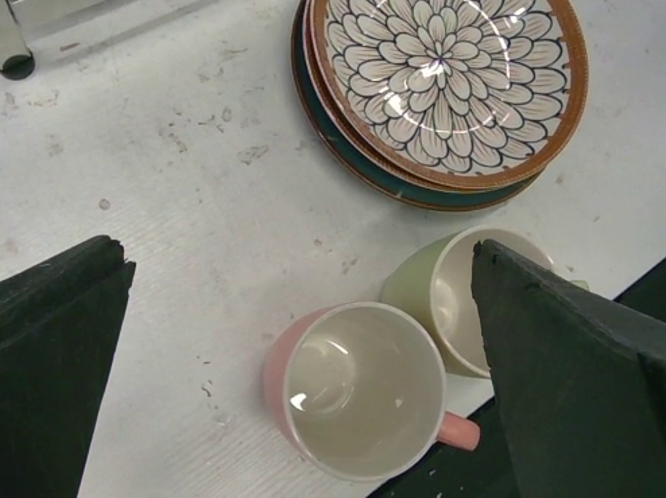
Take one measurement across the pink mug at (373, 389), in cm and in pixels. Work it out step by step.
True size ≈ 8.4 cm
Opposite edges: (284, 437), (438, 356)
Size in the image = sqrt((438 - 284)^2 + (437 - 356)^2) = 174 px
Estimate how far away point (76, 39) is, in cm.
38.7
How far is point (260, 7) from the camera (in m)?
0.429
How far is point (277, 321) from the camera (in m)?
0.374
